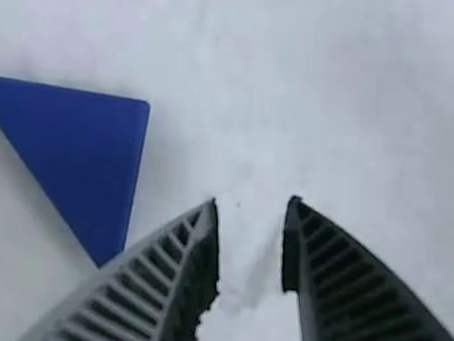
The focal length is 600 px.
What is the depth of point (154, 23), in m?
0.158
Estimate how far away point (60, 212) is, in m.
0.146
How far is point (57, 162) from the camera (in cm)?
14.7
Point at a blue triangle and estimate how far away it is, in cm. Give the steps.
Pixel: (76, 142)
Endpoints: (31, 172), (134, 100)
Apparent span = sqrt((134 - 31)**2 + (172 - 100)**2) = 126 px
Physical span ~ 3.0 cm
Distance = focal length * physical span / apparent span = 600 * 3.0 / 126 = 14.3 cm
